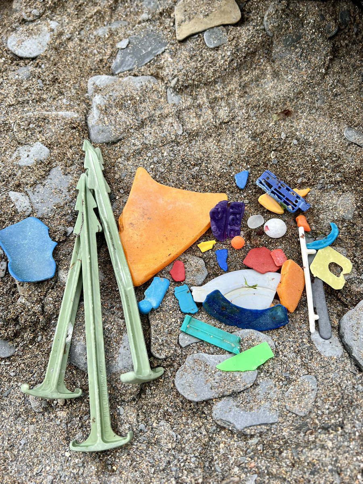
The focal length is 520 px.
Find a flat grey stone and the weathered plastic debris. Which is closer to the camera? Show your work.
Flat grey stone: pixel (209, 378), depth ~ 28.9 cm
Weathered plastic debris: pixel (161, 223), depth ~ 32.6 cm
Compare the depths: 28.9 < 32.6
Closer: flat grey stone
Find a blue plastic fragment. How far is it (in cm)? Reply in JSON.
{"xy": [244, 314], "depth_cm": 30.4}
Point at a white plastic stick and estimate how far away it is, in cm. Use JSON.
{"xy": [307, 279], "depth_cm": 31.2}
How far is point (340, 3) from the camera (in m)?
0.339
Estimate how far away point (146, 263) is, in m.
0.314
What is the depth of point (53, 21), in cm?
37.2
